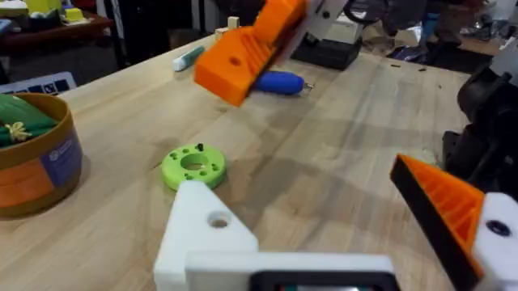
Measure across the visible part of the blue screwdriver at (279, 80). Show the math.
Real span ≈ 4.7 cm
Edge pixels: (278, 94), (280, 71)
Span in the image = √((280 − 278)² + (94 − 71)²) = 23 px
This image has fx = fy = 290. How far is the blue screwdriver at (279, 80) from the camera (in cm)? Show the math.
Distance from the camera = focal length × real span ÷ span in the image = 290 × 4.7 ÷ 23 = 59.3 cm
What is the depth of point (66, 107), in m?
0.366
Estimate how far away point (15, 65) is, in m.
2.800
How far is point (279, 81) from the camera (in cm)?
61.8
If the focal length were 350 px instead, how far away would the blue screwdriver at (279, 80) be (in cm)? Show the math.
Distance from the camera = focal length × real span ÷ span in the image = 350 × 4.7 ÷ 23 = 71.5 cm
